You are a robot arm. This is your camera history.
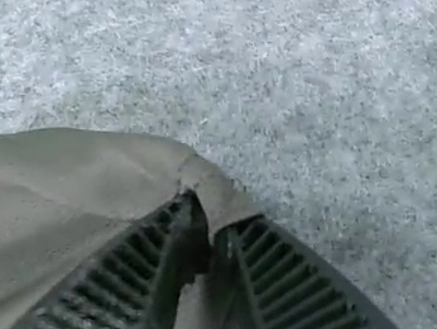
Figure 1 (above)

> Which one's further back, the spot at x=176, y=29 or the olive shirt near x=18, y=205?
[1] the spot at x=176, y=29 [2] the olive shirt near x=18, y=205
[1] the spot at x=176, y=29
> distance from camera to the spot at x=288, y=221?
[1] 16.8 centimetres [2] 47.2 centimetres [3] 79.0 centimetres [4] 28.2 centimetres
[1] 16.8 centimetres
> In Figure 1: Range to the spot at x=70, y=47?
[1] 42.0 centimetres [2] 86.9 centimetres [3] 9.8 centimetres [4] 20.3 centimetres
[4] 20.3 centimetres
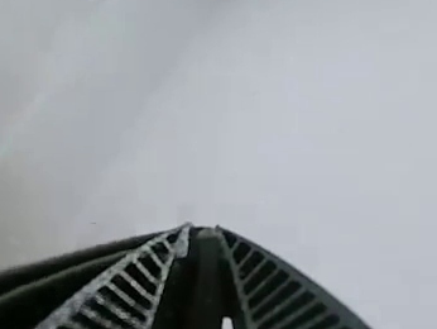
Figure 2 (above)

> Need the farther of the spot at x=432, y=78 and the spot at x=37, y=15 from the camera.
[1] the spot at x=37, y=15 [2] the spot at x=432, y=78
[1] the spot at x=37, y=15
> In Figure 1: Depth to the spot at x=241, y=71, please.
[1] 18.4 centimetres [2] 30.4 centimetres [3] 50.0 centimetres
[1] 18.4 centimetres
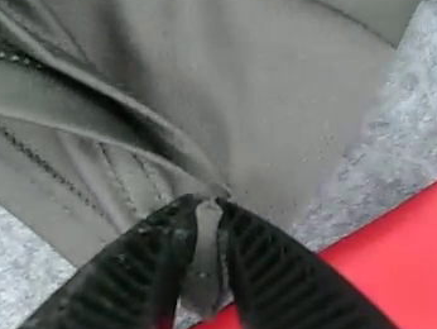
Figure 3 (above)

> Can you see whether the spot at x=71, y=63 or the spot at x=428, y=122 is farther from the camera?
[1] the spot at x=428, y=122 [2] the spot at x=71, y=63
[1] the spot at x=428, y=122
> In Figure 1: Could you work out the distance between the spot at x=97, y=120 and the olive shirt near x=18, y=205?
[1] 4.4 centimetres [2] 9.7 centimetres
[1] 4.4 centimetres
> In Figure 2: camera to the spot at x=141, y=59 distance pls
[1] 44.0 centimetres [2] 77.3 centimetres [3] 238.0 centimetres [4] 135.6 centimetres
[4] 135.6 centimetres
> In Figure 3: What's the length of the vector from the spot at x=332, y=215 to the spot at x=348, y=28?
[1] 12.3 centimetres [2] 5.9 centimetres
[2] 5.9 centimetres
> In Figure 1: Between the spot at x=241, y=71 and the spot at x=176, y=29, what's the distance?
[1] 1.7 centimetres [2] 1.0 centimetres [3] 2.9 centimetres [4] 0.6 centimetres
[3] 2.9 centimetres
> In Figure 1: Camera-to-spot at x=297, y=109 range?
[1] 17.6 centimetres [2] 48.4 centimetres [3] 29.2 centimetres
[1] 17.6 centimetres
